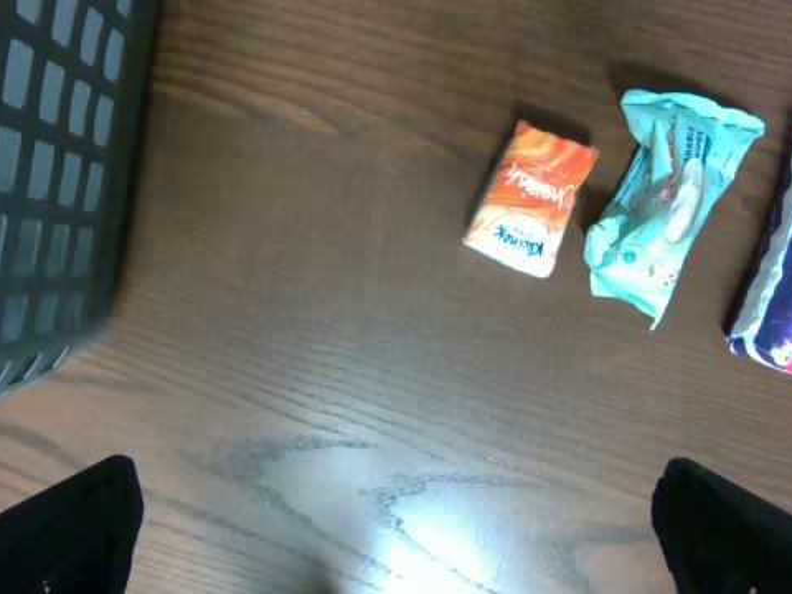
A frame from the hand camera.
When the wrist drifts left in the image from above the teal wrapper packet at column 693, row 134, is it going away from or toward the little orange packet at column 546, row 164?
toward
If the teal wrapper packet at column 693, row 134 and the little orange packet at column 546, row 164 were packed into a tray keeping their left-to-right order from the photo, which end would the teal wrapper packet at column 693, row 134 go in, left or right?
right
